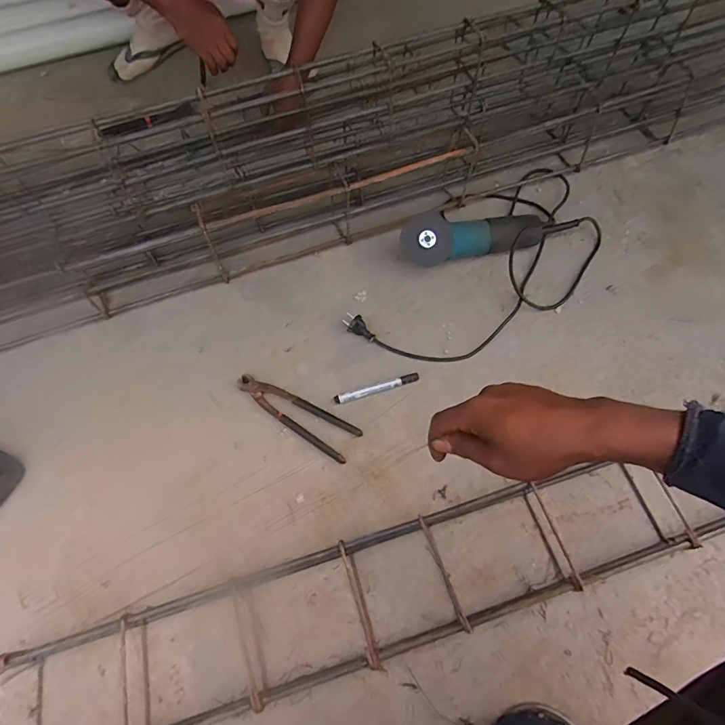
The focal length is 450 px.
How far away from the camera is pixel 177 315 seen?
0.831 meters

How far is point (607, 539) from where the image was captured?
632 mm

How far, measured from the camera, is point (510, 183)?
0.927 m

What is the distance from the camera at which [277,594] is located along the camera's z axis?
613mm

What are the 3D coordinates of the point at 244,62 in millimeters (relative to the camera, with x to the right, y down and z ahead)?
(-301, -767, 1141)

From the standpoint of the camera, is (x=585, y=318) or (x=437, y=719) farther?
(x=585, y=318)

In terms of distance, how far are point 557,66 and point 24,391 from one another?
1210 mm

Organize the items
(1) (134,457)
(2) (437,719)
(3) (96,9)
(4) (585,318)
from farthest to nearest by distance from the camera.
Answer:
(3) (96,9), (4) (585,318), (1) (134,457), (2) (437,719)

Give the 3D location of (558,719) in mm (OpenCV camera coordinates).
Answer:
(237, 431, 538)

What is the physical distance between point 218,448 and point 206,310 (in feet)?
0.907

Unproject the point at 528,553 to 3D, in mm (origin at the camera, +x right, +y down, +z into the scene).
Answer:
(233, 268, 627)

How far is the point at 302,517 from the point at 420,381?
282mm

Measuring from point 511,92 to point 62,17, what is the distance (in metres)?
1.263

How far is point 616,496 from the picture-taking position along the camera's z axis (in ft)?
2.132

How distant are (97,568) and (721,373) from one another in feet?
3.308

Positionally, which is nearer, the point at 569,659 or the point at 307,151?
the point at 569,659

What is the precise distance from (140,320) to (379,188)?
545 mm

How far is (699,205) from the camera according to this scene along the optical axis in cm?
86.9

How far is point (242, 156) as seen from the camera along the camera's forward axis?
0.823 m

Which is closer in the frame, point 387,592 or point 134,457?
point 387,592

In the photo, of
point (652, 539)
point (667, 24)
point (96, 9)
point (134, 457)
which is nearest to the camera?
point (652, 539)

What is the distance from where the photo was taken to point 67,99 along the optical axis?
116.9 cm

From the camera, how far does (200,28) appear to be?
0.825 meters
